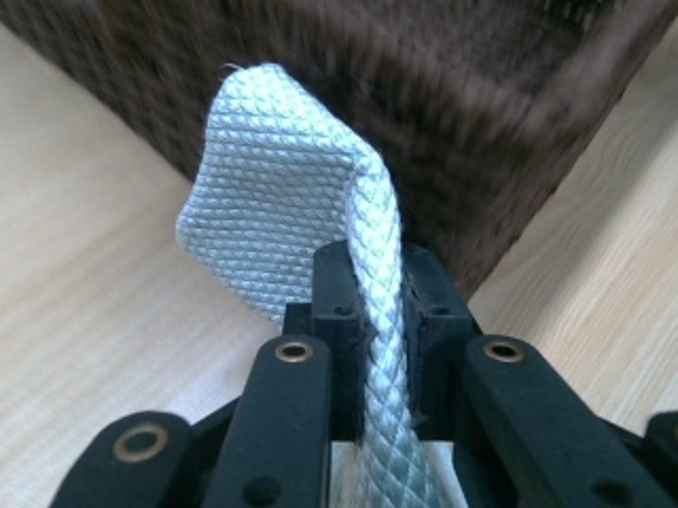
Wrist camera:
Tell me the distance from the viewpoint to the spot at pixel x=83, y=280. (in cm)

18.6

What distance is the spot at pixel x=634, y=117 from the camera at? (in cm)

26.5

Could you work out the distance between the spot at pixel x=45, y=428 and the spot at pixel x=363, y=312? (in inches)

5.4

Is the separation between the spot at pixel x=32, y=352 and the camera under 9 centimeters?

No.

